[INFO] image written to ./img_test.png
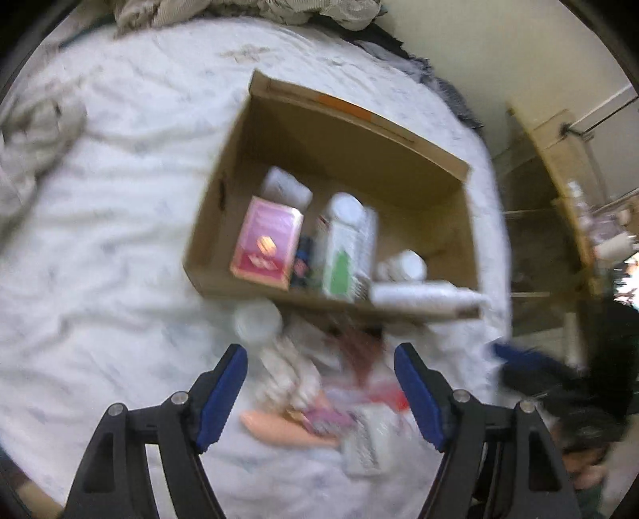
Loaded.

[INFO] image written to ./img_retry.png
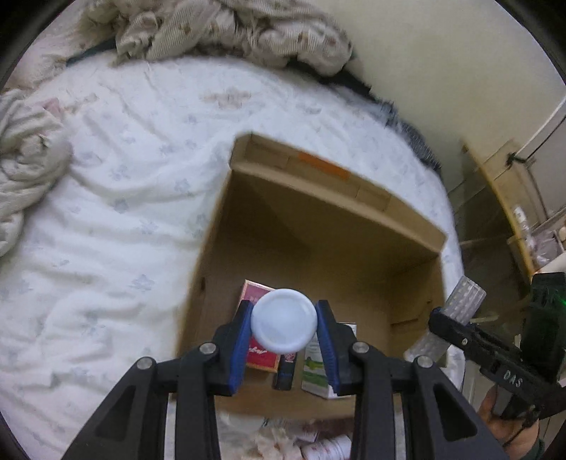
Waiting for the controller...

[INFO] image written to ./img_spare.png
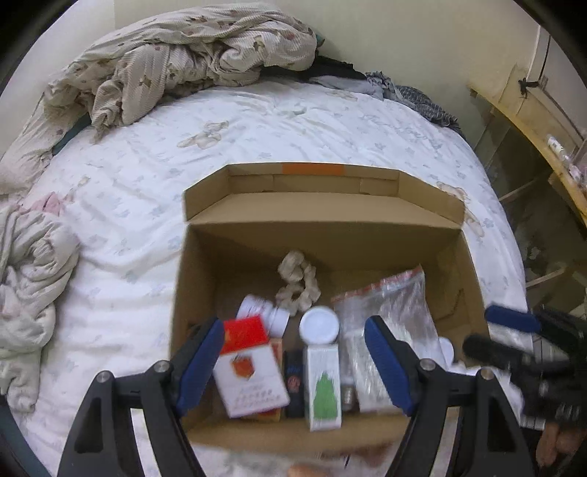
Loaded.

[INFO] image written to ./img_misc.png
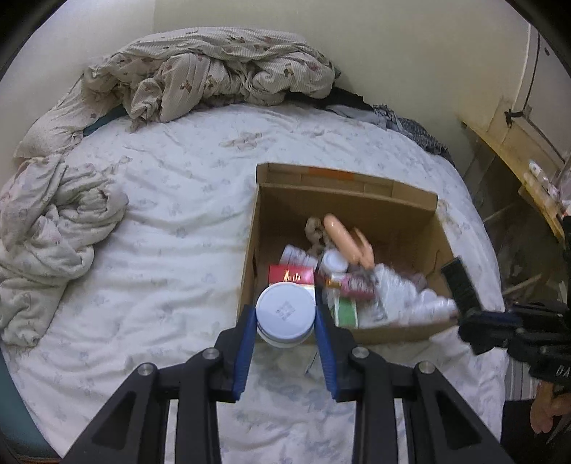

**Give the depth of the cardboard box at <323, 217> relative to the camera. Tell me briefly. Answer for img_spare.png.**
Roughly 0.199 m from the viewpoint.

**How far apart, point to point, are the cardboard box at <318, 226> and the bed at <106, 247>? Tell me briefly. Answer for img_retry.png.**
Roughly 0.245 m.

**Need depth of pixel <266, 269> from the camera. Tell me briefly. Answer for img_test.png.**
About 0.212 m.

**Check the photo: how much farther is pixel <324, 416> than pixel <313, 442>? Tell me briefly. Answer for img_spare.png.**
Looks like 0.032 m.

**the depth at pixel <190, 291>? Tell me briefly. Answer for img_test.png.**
Roughly 0.211 m.

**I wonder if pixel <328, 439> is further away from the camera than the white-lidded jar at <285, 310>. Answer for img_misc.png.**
yes

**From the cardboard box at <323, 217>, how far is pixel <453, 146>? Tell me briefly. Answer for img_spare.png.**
About 0.612 m, straight-line.

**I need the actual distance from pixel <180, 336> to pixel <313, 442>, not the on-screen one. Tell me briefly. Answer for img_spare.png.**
Close to 0.129 m.

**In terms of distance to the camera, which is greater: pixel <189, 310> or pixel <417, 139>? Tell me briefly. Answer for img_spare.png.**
Pixel <417, 139>, by depth.

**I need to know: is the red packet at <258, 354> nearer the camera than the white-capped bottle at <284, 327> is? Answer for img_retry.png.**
no

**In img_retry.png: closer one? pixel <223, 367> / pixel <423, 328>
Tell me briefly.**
Pixel <223, 367>, I think.

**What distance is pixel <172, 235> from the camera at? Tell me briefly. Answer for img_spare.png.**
Somewhere near 0.288 m.

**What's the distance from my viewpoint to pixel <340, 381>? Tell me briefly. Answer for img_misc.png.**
The camera is 0.062 m from pixel <340, 381>.

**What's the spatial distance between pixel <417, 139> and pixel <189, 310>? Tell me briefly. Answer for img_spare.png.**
Looks like 0.641 m.

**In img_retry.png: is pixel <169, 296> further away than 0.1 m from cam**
yes

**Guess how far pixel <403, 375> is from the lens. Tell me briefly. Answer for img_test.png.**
About 0.101 m from the camera.

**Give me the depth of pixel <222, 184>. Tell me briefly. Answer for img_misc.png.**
The depth is 0.441 m.

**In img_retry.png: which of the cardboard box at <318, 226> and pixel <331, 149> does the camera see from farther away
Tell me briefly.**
That would be pixel <331, 149>.

